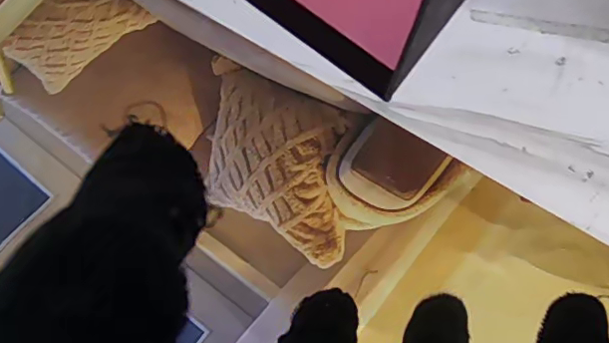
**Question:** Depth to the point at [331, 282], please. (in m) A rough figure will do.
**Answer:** 0.54 m

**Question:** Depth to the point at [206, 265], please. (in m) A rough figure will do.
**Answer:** 0.60 m

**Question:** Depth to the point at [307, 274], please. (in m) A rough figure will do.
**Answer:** 0.55 m

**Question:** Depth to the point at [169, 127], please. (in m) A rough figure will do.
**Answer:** 0.71 m

